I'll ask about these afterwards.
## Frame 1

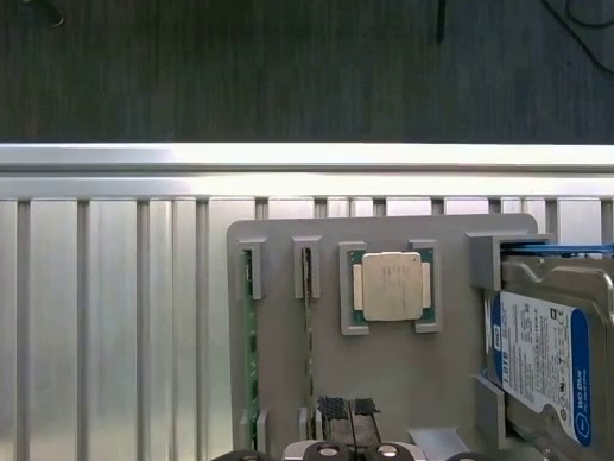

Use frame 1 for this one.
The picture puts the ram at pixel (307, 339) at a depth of 303 mm.
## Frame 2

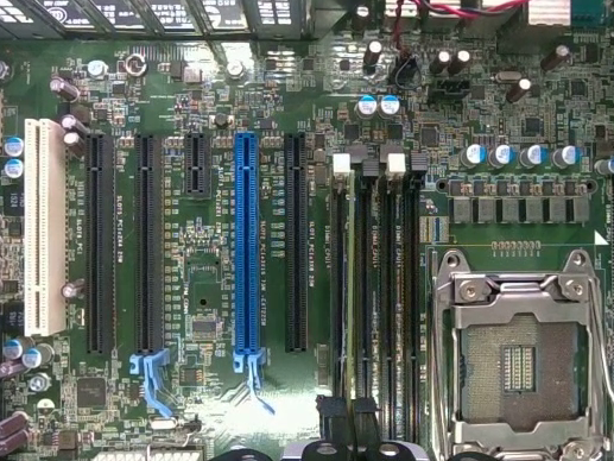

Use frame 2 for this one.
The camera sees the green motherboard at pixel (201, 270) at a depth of 201 mm.
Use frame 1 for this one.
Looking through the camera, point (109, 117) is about 1160 mm away.
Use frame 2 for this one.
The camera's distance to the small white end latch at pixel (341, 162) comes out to 184 mm.
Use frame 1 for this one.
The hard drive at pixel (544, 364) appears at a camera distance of 224 mm.
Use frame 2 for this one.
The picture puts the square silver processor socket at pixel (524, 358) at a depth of 197 mm.
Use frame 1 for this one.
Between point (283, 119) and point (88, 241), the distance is 896 mm.
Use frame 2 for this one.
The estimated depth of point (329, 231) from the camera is 201 mm.
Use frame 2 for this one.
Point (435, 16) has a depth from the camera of 190 mm.
